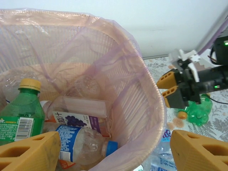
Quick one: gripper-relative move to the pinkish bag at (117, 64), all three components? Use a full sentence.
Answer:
The displacement from the fingertips to the pinkish bag at (117, 64) in the end-effector frame is 1 cm right, 0 cm up and 16 cm forward.
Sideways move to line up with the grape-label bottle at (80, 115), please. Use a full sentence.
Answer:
To line the gripper up with the grape-label bottle at (80, 115), it needs to move 6 cm left.
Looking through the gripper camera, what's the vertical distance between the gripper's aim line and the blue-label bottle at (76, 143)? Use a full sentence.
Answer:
Seen from the wrist camera, the blue-label bottle at (76, 143) sits off the gripper axis vertically, at 12 cm down.
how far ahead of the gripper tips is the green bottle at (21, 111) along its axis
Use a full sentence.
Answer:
For the fingertips to be even with the green bottle at (21, 111), the arm must advance 10 cm.
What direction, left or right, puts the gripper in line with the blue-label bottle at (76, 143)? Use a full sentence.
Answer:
To bring the tool in line with the blue-label bottle at (76, 143), nudge it left.
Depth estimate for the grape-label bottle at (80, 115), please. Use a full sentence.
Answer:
The camera sees the grape-label bottle at (80, 115) at a depth of 26 cm.
